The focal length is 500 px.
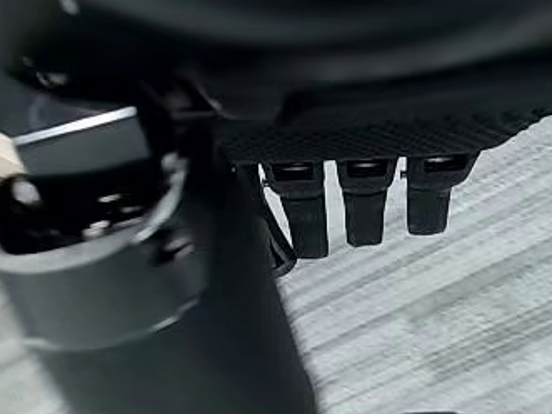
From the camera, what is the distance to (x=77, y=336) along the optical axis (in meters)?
0.06

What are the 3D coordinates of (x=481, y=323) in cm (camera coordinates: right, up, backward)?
(23.8, -13.4, -56.2)

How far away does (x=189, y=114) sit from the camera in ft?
0.21

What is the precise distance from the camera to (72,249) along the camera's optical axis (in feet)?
0.20

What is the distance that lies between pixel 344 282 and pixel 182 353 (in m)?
0.57

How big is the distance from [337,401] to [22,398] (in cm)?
46.4

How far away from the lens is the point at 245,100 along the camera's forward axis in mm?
60

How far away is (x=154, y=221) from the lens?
6.2 centimetres

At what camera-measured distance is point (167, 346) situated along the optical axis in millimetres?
65

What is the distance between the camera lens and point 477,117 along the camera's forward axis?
6.7 cm

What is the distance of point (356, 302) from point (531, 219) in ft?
0.75

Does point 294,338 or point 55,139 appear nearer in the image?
point 55,139

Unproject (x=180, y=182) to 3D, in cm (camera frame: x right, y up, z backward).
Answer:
(-1.2, 0.3, -6.4)

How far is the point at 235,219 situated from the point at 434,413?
555 mm

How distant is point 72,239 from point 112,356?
16 mm

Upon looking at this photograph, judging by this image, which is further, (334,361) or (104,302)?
(334,361)

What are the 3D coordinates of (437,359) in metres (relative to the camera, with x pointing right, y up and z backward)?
(0.189, -0.178, -0.563)

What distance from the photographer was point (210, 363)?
0.222 ft

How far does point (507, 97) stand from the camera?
0.06 metres

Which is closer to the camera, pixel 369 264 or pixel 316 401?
pixel 316 401

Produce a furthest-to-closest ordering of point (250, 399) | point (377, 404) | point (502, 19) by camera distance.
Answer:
point (377, 404) > point (250, 399) > point (502, 19)

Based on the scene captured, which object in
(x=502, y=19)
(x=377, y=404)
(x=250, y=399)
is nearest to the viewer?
(x=502, y=19)

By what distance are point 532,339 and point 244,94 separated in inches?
23.06
